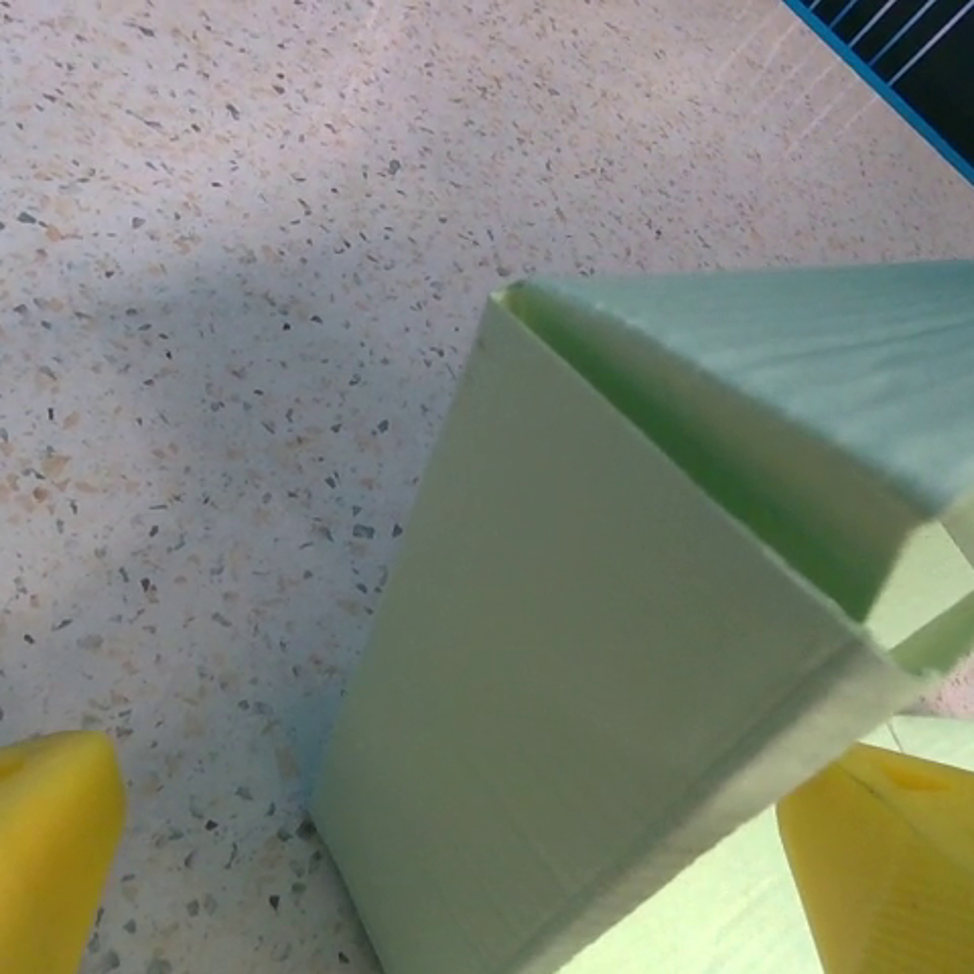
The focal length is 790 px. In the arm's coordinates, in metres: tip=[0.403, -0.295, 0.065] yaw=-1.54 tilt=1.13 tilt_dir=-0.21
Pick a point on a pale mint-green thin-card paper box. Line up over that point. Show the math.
Pale mint-green thin-card paper box: pixel (729, 506)
Going straight down, the gripper lands at: (448, 776)
Error right in the picture ≈ -0.005 m, ignoring height (the point only appears right of the landing spot because of the viewpoint)
Error up in the picture ≈ 0.006 m
Picture right, in the arm's axes = (cos(yaw), sin(yaw)) = (cos(-1.54), sin(-1.54)) = (0.031, -1.000)
Picture up, in the arm's axes = (-sin(yaw), cos(yaw)) = (1.000, 0.031)
Move = error right * picture right + error up * picture up = -0.005 * (0.031, -1.000) + 0.006 * (1.000, 0.031) = (0.006, 0.005) m
Goal = tip + move = (0.403, -0.295) + (0.006, 0.005) = (0.409, -0.290) m
Distance to move = sqrt(0.006^2 + 0.005^2) = 0.008 m
Lined up to begin with (within 0.02 m)? 0.008 < 0.02, so yes
